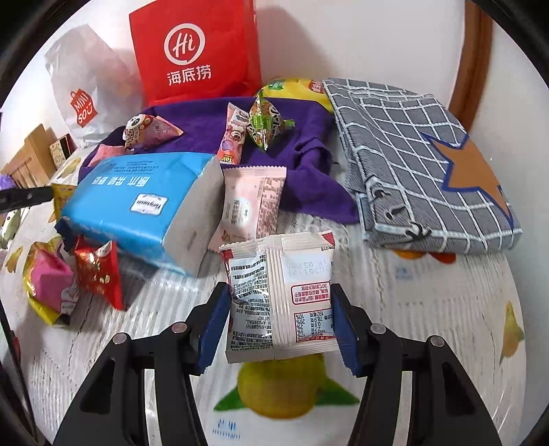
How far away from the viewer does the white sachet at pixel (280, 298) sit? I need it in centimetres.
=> 10.4 cm.
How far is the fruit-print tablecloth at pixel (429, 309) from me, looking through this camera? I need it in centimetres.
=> 12.9 cm.
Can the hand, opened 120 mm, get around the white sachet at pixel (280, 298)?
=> Yes.
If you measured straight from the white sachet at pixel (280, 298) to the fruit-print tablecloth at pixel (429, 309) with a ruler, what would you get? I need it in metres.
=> 0.124 m.
